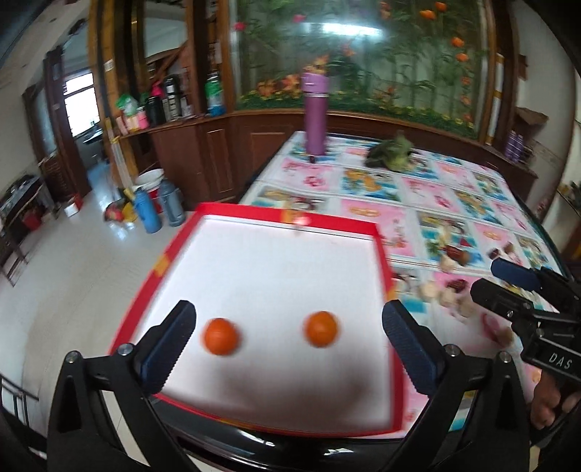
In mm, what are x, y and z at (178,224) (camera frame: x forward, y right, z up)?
(1566, -837, 112)

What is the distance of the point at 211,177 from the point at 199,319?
1476mm

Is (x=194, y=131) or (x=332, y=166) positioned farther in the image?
(x=194, y=131)

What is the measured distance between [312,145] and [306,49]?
3.256 ft

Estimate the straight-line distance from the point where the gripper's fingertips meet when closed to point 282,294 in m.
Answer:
0.110

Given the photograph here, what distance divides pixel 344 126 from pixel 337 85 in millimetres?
292

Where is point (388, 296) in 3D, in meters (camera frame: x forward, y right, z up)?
(0.220, 0.109, -0.061)

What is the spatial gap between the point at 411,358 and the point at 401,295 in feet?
0.633

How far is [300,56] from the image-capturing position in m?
1.016

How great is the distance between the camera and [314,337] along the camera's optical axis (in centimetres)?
17.9

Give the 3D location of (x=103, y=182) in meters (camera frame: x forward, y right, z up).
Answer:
(2.473, -2.842, 0.877)

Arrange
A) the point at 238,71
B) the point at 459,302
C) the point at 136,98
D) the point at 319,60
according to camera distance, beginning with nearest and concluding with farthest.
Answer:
1. the point at 459,302
2. the point at 319,60
3. the point at 238,71
4. the point at 136,98

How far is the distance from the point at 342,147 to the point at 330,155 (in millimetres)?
85

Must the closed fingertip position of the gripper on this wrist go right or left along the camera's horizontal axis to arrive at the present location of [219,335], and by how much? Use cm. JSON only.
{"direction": "left", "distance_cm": 5.7}

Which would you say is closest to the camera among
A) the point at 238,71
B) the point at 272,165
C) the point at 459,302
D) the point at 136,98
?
the point at 459,302

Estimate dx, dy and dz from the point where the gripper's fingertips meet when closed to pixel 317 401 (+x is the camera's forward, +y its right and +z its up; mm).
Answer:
(21, 25, -103)

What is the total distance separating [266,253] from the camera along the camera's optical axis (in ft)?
0.932

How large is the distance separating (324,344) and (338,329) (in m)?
0.019

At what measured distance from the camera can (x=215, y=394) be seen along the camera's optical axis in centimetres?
15.2

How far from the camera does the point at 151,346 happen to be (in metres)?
0.063

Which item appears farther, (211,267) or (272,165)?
(272,165)

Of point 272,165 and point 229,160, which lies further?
point 229,160

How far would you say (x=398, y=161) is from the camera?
46.8 cm

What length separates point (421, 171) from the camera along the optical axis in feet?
1.675

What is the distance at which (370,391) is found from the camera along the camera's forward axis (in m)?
0.155

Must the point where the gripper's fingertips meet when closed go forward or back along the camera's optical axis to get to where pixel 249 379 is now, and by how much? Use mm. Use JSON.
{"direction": "forward", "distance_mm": 35}

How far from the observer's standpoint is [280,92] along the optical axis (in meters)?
1.191
